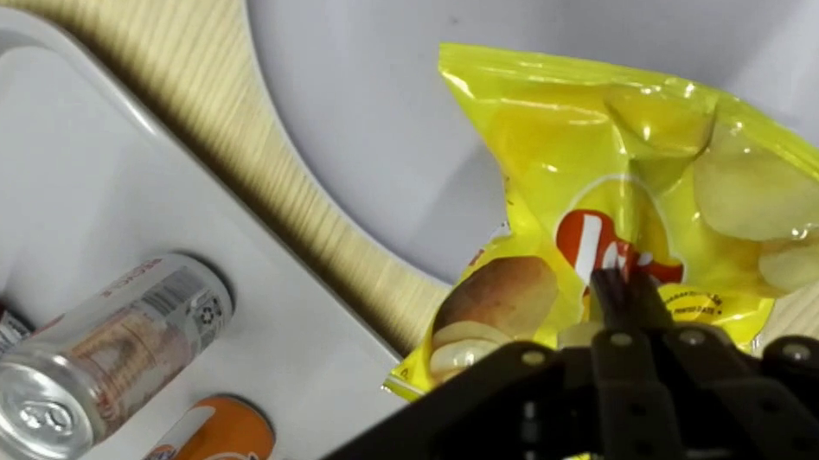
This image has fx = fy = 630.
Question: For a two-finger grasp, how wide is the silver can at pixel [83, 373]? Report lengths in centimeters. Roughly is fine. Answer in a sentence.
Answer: The real-world width of the silver can at pixel [83, 373] is close to 5 centimeters.

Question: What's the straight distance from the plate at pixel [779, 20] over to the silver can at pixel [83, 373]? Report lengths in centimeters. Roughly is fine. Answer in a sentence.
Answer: The 3D distance between the plate at pixel [779, 20] and the silver can at pixel [83, 373] comes to 31 centimeters.

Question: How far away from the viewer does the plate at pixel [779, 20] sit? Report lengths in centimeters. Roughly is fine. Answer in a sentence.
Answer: From where the picture was taken, the plate at pixel [779, 20] is about 24 centimeters away.

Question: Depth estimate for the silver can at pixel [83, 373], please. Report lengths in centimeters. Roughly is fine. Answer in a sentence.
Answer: From where the picture was taken, the silver can at pixel [83, 373] is about 26 centimeters away.

